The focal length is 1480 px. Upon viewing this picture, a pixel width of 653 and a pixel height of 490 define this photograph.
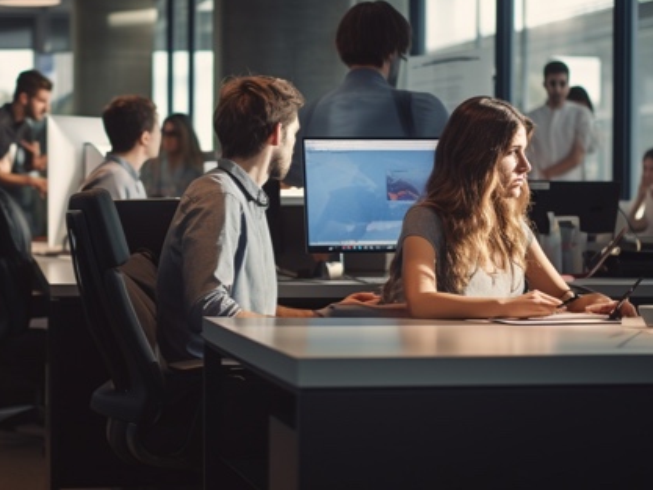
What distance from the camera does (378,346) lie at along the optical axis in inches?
98.0

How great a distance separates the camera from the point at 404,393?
7.62 ft

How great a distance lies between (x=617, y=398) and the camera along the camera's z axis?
242cm

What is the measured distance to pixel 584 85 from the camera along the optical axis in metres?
8.66

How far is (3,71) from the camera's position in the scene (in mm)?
19407

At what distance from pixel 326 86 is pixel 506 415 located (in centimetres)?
683

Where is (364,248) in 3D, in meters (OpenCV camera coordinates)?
(0.12, 0.01, 4.88)

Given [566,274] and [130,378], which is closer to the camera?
[130,378]

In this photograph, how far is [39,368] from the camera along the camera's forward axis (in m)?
6.06

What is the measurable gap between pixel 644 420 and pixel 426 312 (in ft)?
3.41

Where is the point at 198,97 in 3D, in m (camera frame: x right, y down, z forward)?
(-1.41, -1.62, 16.24)

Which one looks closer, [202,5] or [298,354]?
[298,354]

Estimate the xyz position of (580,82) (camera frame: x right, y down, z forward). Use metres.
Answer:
(1.50, -0.96, 8.72)

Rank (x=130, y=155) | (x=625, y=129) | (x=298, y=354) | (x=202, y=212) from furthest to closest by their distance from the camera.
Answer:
(x=625, y=129) → (x=130, y=155) → (x=202, y=212) → (x=298, y=354)

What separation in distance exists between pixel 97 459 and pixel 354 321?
202cm

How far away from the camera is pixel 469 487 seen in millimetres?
2368

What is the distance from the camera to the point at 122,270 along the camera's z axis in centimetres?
414

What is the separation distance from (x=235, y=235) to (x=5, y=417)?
3.15 meters

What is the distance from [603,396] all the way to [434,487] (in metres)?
0.32

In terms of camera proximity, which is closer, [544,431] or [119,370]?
[544,431]

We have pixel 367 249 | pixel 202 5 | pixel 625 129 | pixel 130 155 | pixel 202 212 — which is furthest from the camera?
pixel 202 5

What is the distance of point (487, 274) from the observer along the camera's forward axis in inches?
147

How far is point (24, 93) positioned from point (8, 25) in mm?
11104
